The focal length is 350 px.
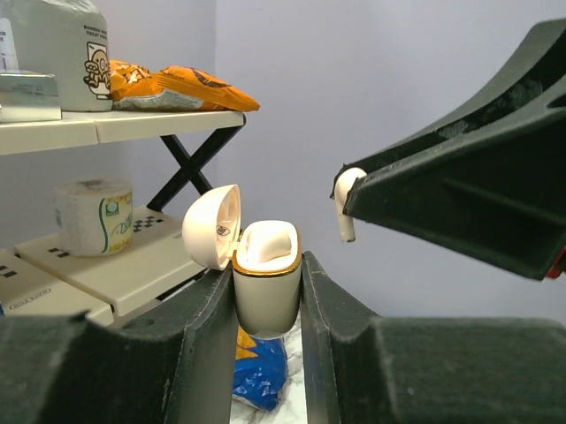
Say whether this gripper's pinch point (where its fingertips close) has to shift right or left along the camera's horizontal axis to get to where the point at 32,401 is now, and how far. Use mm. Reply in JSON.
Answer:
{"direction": "left", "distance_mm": 16}

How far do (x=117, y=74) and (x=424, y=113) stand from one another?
52.8 centimetres

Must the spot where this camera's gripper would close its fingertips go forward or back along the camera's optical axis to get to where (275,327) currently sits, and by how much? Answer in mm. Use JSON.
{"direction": "back", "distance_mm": 38}

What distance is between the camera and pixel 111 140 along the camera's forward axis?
33.7 centimetres

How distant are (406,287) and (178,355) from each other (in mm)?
768

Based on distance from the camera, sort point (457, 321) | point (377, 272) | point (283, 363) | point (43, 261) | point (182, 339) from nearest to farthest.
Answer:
point (457, 321), point (182, 339), point (43, 261), point (283, 363), point (377, 272)

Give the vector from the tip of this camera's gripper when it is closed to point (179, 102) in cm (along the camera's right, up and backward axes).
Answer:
(-12.4, 16.0, -27.7)

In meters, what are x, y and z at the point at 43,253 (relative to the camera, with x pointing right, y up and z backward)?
(-0.345, -0.054, -0.489)

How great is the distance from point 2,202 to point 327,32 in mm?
644

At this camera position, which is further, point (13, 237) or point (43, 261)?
point (13, 237)

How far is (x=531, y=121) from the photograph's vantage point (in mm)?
119

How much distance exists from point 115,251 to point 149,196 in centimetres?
27.2

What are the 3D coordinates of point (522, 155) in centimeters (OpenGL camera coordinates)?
(8.7, 2.2, -12.6)

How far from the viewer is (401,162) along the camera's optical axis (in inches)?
5.41

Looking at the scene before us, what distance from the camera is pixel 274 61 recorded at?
0.761 metres

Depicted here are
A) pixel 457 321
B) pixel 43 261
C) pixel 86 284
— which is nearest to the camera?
pixel 457 321

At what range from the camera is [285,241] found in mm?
114

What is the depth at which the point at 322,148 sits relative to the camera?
30.10 inches

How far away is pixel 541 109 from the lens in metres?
0.123

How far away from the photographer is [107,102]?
1.428 ft

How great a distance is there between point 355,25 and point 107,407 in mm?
752

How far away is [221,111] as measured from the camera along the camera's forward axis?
0.471 metres

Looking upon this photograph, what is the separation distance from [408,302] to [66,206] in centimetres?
67.7

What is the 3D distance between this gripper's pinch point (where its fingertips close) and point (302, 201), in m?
0.680

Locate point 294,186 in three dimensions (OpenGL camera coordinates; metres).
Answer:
(0.021, 0.070, -0.824)

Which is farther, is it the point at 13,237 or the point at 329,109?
the point at 329,109

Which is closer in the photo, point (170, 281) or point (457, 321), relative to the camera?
point (457, 321)
